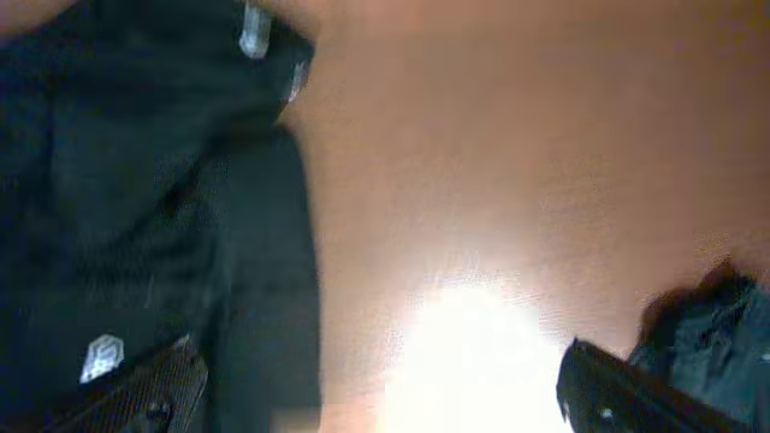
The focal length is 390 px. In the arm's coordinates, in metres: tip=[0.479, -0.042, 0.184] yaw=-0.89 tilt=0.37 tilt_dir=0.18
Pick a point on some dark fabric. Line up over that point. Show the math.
Dark fabric: pixel (704, 350)
Spot straight below the gripper: (334, 235)
Gap right in the image ~ 0.306 m
Gap up in the image ~ -0.100 m
Image right, in the arm's axes = (cos(yaw), sin(yaw)) = (cos(-0.89), sin(-0.89)) = (0.629, -0.777)
Image up, in the arm's axes = (-sin(yaw), cos(yaw)) = (0.777, 0.629)
Move = gap right * image right + gap up * image up = 0.306 * (0.629, -0.777) + (-0.100) * (0.777, 0.629) = (0.115, -0.301) m
New position = tip + move = (0.479, -0.042) + (0.115, -0.301) = (0.594, -0.343) m
Distance to move = sqrt(0.115**2 + (-0.301)**2) = 0.322 m
Already lined up (within 0.02 m)? 0.322 >= 0.02, so no
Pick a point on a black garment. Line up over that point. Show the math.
Black garment: pixel (157, 241)
Spot straight below the gripper: (334, 235)
Gap right in the image ~ -0.119 m
Gap up in the image ~ -0.003 m
Image right, in the arm's axes = (cos(yaw), sin(yaw)) = (cos(-0.89), sin(-0.89)) = (0.629, -0.777)
Image up, in the arm's axes = (-sin(yaw), cos(yaw)) = (0.777, 0.629)
Move = gap right * image right + gap up * image up = -0.119 * (0.629, -0.777) + (-0.003) * (0.777, 0.629) = (-0.077, 0.091) m
New position = tip + move = (0.479, -0.042) + (-0.077, 0.091) = (0.402, 0.049) m
Distance to move = sqrt((-0.077)**2 + 0.091**2) = 0.119 m
Already lined up (within 0.02 m)? 0.119 >= 0.02, so no
